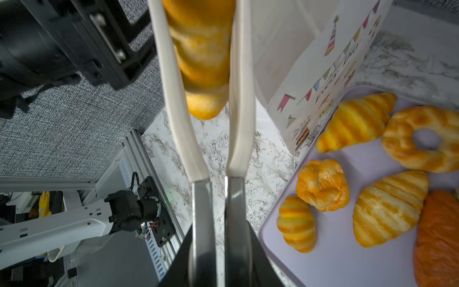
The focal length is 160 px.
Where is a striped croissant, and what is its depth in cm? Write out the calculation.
Pixel: (356, 126)
Edge pixels: (349, 100), (362, 142)
Size in pixels = sqrt((362 - 349)**2 + (142 - 100)**2) = 44 px
Physical size ~ 7.6 cm
Depth = focal length * physical size / size in pixels = 160 * 7.6 / 44 = 27.6 cm
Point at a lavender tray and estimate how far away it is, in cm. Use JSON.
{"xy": [340, 263], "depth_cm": 28.7}
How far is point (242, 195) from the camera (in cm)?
6.2
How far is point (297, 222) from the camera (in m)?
0.290
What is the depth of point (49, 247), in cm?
29.2
